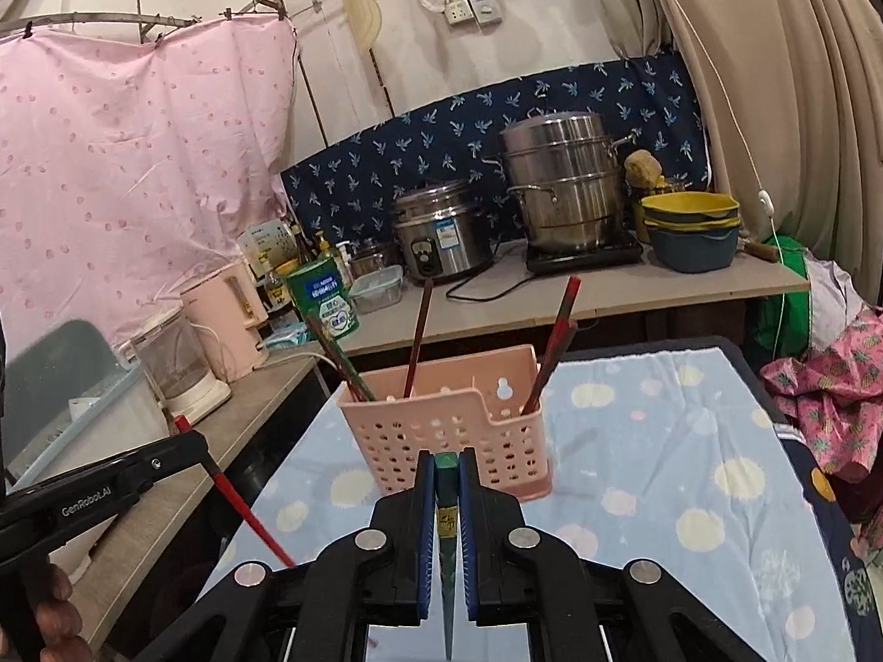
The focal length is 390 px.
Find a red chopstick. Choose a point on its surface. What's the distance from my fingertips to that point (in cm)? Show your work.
Where the fingertips would meet: pixel (451, 474), depth ≈ 12.9 cm
Red chopstick: pixel (566, 328), depth ≈ 33.9 cm
Forward = object depth − fingertip depth = 33.9 − 12.9 = 21.0 cm
Right of the fingertips ≈ 10.5 cm
Down from the fingertips ≈ -7.1 cm
Straight-line distance = √(forward² + right² + down²) = √(21.0² + 10.5² + (-7.1)²) = 24.5 cm
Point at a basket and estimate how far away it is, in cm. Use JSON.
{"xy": [464, 401], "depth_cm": 33.0}
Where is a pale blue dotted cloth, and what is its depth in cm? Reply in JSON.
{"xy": [671, 467], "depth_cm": 35.3}
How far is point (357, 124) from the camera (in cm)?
119.5
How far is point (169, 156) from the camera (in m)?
0.782
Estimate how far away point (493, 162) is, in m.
1.103
